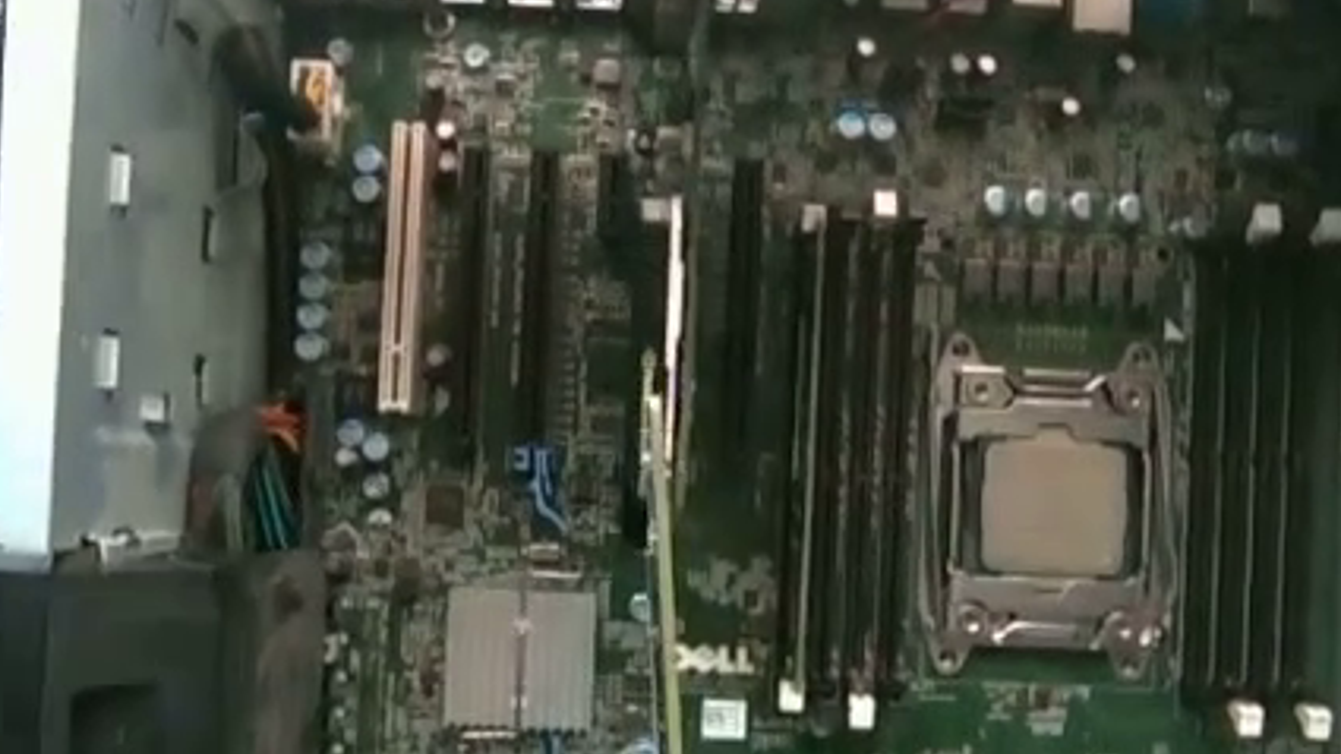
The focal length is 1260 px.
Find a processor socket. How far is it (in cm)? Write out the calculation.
Position in the image: (1052, 503)
Endpoints: (1047, 648), (1057, 371)
Apparent size = sqrt((1057 - 1047)**2 + (648 - 371)**2) = 277 px
Real size ~ 8.4 cm
Distance from the camera = focal length * real size / apparent size = 1260 * 8.4 / 277 = 38.2 cm
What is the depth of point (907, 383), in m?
0.379
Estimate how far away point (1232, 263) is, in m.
0.382
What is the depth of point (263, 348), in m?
0.374
